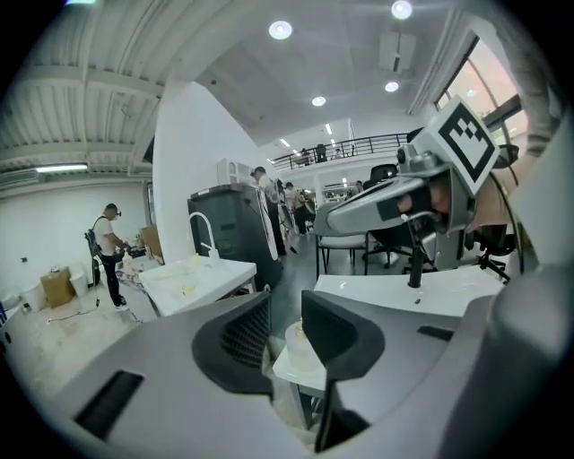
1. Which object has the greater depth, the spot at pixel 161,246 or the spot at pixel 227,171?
The spot at pixel 227,171 sits farther back.
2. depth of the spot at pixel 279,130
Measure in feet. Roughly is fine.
19 feet from the camera.
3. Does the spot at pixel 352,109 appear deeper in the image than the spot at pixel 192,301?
Yes.
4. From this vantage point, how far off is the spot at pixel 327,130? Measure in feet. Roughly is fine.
It's 18 feet away.
